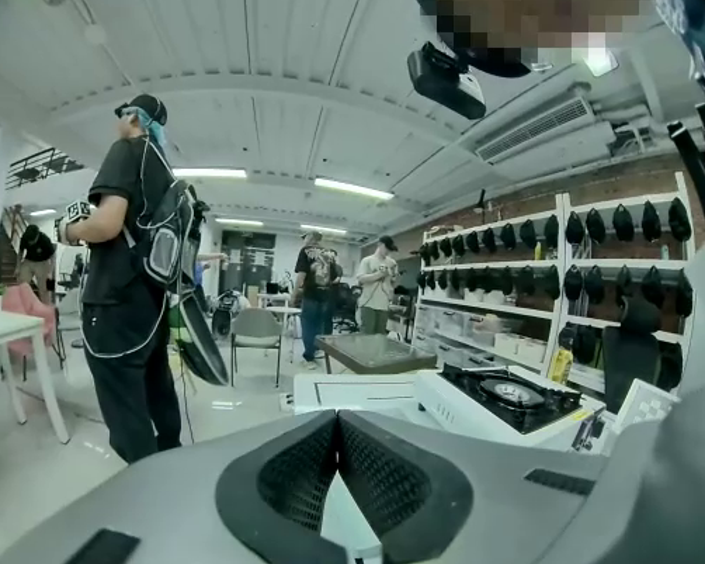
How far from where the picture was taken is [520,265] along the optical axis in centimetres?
179.1

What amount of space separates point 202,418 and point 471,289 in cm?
295.1

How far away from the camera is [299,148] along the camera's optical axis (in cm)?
283.4

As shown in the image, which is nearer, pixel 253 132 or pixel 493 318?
pixel 493 318

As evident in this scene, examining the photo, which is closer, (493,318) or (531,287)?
(531,287)

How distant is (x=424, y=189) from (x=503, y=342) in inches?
119.24

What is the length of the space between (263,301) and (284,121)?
9.967ft

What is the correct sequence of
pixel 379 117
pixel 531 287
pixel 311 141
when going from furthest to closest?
pixel 311 141 > pixel 379 117 > pixel 531 287

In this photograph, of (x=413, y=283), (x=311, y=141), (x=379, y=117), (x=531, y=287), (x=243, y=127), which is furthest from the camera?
(x=413, y=283)

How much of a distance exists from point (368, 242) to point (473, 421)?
516.6cm

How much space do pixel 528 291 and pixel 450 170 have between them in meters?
2.281

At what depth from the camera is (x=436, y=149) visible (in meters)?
2.638

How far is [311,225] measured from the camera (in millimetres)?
4997

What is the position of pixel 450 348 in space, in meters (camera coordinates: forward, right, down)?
(2.516, 1.258, 0.817)

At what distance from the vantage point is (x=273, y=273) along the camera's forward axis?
490.3 centimetres

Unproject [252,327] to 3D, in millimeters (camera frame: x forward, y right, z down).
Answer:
(1732, -893, 390)

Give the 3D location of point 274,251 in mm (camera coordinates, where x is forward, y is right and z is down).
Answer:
(4867, -1844, -765)

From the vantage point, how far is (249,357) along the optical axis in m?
2.531

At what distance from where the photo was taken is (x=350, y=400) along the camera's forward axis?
0.395 meters

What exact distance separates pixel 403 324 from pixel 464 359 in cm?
218.7

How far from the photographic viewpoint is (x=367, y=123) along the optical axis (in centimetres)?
228.5

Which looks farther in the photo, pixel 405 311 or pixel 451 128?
pixel 405 311

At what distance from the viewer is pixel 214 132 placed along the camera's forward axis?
2.268 meters
